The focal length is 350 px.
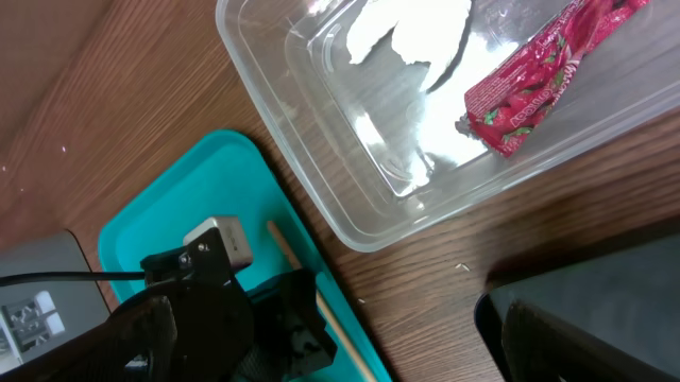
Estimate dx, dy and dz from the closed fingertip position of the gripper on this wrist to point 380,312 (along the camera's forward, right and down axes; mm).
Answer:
(225, 41, 79)

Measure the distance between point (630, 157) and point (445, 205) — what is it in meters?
0.124

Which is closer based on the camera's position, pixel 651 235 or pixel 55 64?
pixel 651 235

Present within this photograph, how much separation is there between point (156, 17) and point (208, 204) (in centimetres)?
20.9

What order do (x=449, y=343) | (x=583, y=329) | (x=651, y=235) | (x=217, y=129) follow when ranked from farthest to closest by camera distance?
(x=217, y=129) > (x=449, y=343) > (x=583, y=329) > (x=651, y=235)

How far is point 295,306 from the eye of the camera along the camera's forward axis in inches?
9.07

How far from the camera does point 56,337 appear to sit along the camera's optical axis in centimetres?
43.2

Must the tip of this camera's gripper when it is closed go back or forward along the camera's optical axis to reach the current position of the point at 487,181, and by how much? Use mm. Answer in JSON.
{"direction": "forward", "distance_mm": 166}

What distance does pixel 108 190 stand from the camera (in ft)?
1.467

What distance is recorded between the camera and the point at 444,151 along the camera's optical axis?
0.895ft

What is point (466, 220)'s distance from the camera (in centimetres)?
27.6

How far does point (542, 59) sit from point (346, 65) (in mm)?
144

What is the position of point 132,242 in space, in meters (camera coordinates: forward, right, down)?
(0.442, -0.264, 0.068)

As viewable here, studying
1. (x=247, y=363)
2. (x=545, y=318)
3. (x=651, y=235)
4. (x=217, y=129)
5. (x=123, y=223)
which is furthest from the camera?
(x=123, y=223)

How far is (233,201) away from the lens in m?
0.366

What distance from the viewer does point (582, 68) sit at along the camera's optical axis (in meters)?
0.229

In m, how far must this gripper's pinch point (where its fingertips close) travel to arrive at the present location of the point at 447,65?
0.203

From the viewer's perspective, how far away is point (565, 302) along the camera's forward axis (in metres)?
0.253

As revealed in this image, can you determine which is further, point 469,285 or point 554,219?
point 469,285

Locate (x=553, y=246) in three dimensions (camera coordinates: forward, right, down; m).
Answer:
(0.255, 0.161, 0.043)

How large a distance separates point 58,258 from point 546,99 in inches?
23.24

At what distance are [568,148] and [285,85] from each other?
21.6 cm

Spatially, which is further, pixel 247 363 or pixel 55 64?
pixel 55 64

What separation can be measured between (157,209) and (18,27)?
1.089 ft

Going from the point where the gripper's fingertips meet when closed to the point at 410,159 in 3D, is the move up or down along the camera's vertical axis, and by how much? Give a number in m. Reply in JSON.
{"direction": "up", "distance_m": 0.060}

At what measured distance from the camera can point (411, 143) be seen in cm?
28.2

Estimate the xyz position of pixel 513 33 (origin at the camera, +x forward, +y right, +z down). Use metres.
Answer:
(0.239, 0.124, -0.109)
